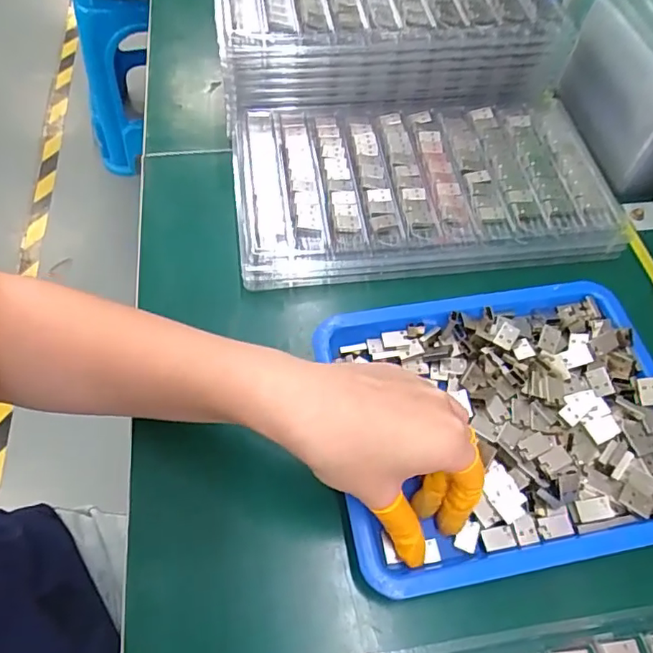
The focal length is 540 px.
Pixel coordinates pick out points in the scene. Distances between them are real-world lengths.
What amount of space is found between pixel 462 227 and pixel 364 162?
0.317 feet

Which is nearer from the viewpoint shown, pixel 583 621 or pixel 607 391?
pixel 583 621

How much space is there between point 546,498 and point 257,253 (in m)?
0.243

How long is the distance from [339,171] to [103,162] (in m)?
1.374

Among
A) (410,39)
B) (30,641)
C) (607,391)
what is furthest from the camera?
(410,39)

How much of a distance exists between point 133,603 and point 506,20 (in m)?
0.503

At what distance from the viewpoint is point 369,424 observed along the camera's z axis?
0.842 feet

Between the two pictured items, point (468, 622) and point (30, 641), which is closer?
point (30, 641)

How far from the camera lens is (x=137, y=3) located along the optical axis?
1172 millimetres

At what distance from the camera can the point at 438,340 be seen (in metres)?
0.373

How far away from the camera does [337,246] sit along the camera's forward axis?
395mm

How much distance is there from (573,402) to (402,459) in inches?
5.64

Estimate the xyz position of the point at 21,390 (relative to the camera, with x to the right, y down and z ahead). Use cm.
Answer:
(-17.6, 3.7, 31.3)

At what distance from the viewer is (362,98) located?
47.9 centimetres

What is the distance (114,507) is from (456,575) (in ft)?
1.182

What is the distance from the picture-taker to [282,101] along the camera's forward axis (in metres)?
0.468

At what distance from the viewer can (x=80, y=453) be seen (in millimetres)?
500

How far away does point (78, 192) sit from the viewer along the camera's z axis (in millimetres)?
1697

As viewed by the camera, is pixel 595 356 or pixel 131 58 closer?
pixel 595 356

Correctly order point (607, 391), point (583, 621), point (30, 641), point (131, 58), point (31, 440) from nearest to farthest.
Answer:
point (30, 641), point (583, 621), point (607, 391), point (31, 440), point (131, 58)

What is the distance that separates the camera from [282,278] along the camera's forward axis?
39.8cm

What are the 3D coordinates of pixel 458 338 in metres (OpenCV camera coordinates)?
(0.090, 0.008, 0.369)

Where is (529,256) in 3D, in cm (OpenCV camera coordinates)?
(15.7, -5.4, 41.8)
